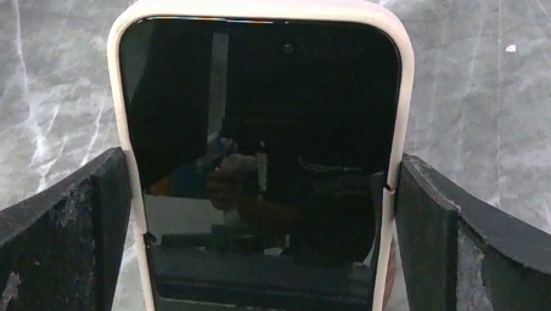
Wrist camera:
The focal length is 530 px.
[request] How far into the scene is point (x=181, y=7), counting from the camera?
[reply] 12.1 cm.
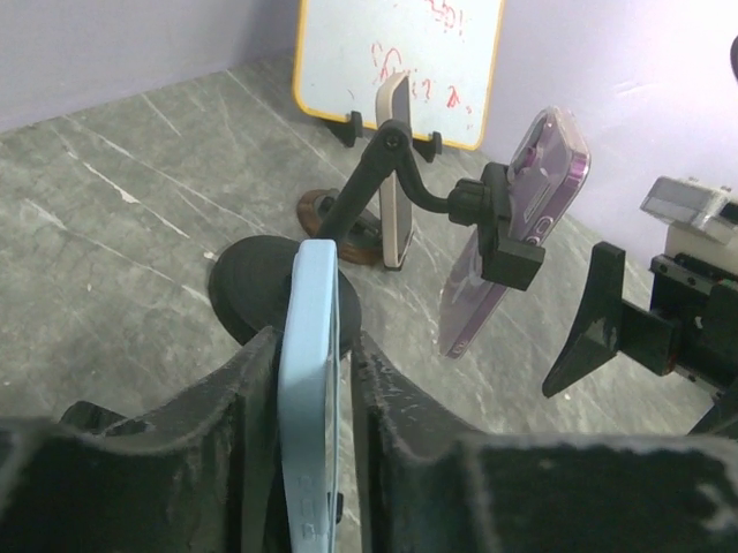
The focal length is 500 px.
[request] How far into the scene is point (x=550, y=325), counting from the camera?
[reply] 54.5 cm.
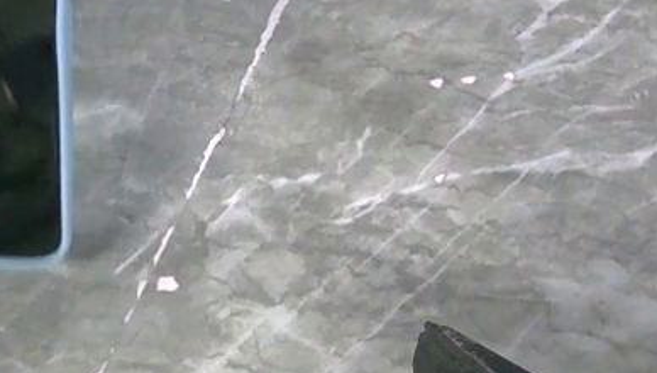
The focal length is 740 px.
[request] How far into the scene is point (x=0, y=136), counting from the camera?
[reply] 21.3 cm.
